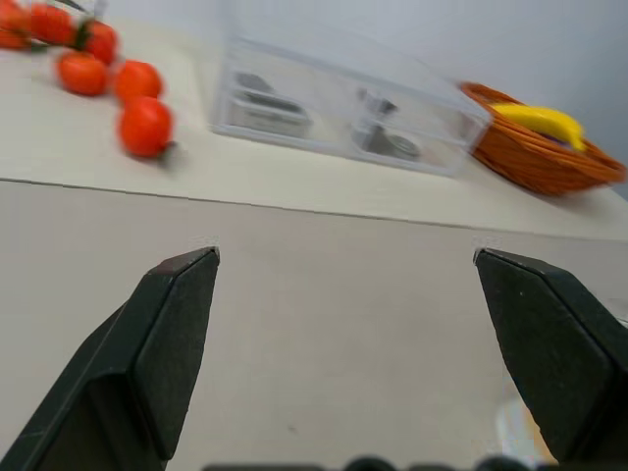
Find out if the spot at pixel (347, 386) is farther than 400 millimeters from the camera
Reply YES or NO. NO
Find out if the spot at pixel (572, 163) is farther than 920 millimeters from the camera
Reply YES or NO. NO
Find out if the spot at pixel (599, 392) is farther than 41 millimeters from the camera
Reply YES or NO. YES
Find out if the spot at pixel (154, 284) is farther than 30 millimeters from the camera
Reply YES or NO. YES
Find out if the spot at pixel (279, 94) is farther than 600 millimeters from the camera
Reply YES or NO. NO
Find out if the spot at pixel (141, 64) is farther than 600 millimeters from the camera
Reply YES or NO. NO
